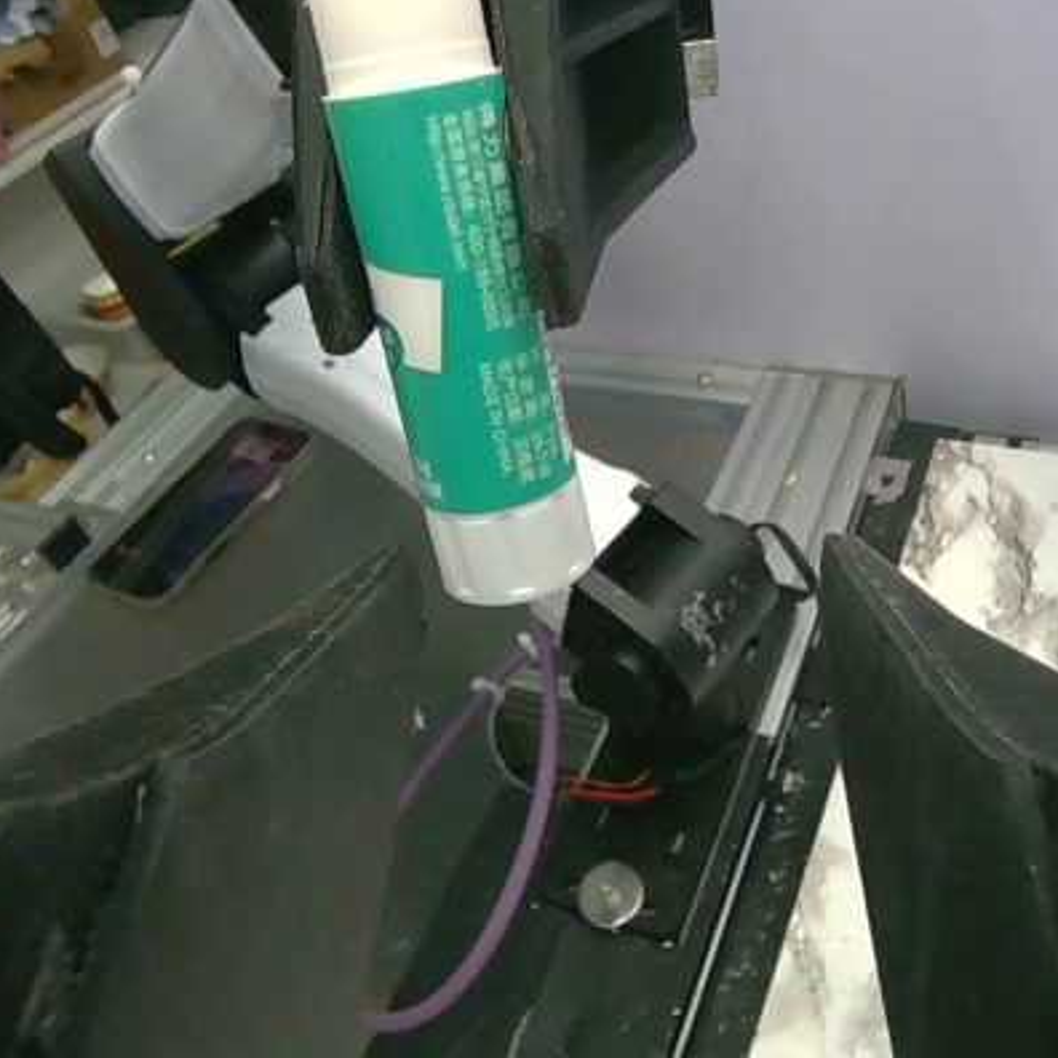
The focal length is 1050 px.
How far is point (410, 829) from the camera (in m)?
0.52
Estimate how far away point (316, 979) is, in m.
0.10
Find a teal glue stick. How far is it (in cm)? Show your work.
Pixel: (396, 9)
Edges: (371, 279), (523, 249)
Size in the image = √((523 − 371)² + (279 − 249)²) = 155 px
Physical size ≈ 1.6 cm
Distance from the camera = focal length × physical size / size in the image = 1050 × 1.6 / 155 = 10.8 cm
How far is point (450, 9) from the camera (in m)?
0.10
